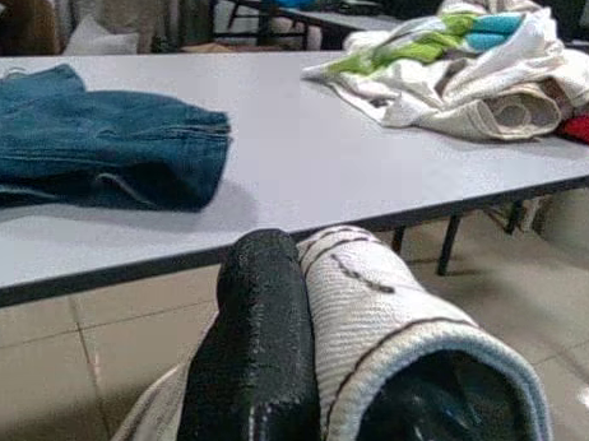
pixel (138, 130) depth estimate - 40.3 centimeters.
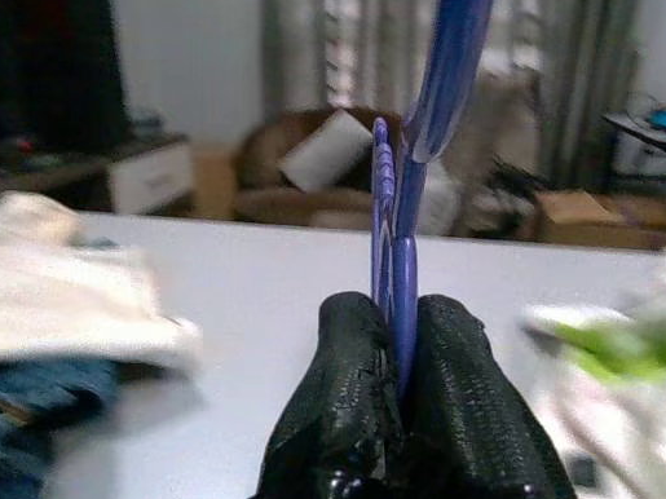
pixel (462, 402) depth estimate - 6.6 centimeters.
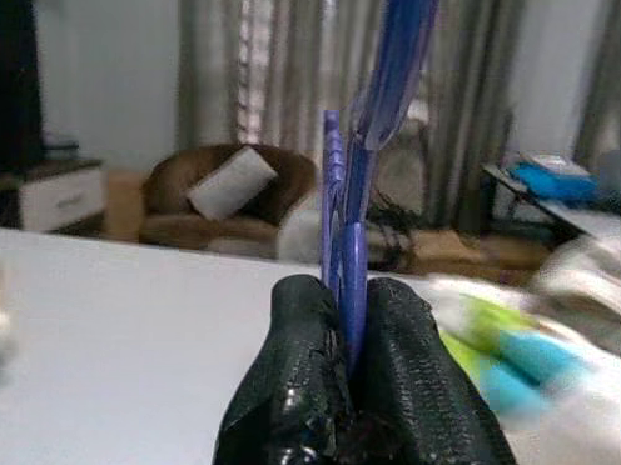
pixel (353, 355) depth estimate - 7.8 centimeters.
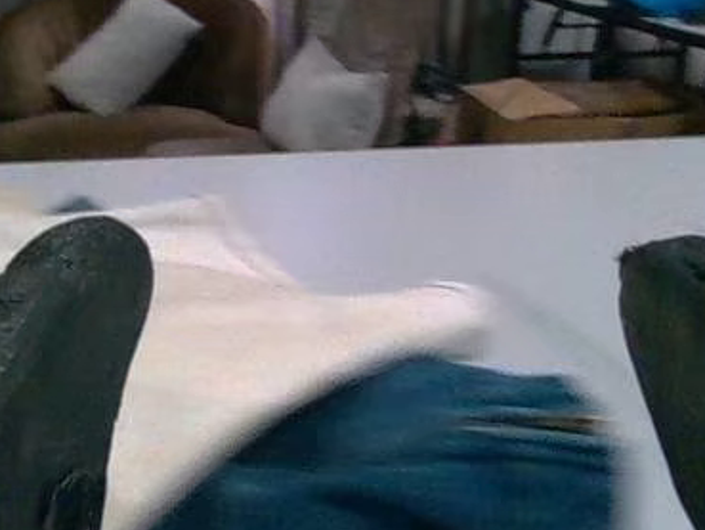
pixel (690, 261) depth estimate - 8.9 centimeters.
